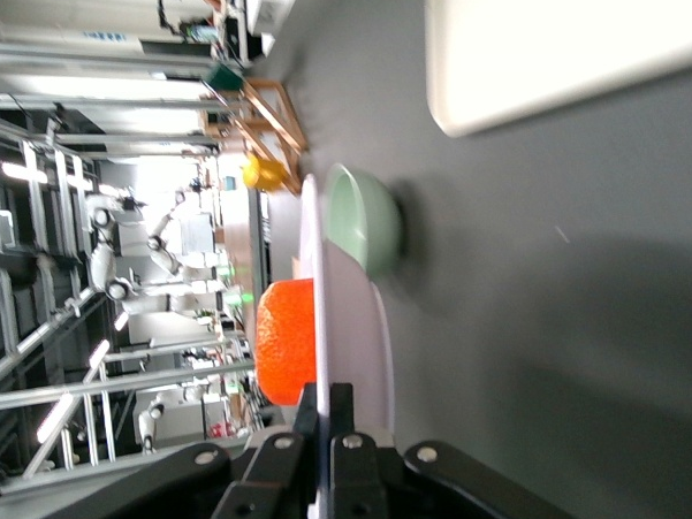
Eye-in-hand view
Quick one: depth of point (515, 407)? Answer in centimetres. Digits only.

31.2

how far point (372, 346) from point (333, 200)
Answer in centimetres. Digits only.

37.7

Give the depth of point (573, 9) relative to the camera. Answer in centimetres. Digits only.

23.8

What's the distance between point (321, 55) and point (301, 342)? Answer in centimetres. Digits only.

61.0

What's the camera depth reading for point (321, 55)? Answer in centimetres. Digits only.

70.2

